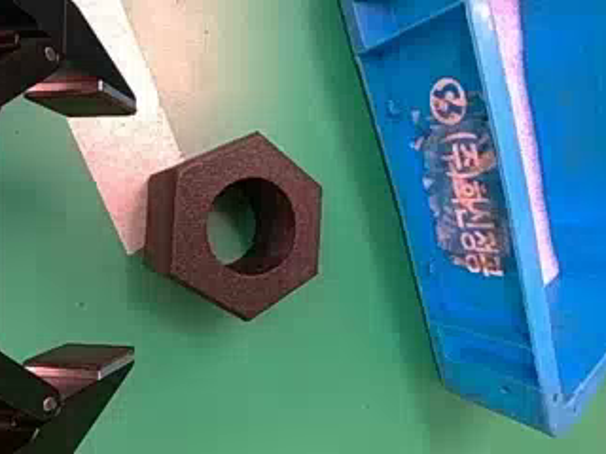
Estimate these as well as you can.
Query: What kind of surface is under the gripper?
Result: It is a flat, smooth green surface.
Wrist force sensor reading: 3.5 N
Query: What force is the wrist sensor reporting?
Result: The wrist sensor is reporting 3.5 N.
Query: Before the grasp: does the nut at (190, 227) fit within a 220 mm grip aperture? (yes/no)
Result: Yes.
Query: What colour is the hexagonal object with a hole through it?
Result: Dark brown
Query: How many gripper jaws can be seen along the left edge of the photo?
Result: Two gripper jaws can be seen.
Query: Okay, the nut at (190, 227) versus the blue bin at (408, 190): which one's closer to the camera?
Result: The nut.
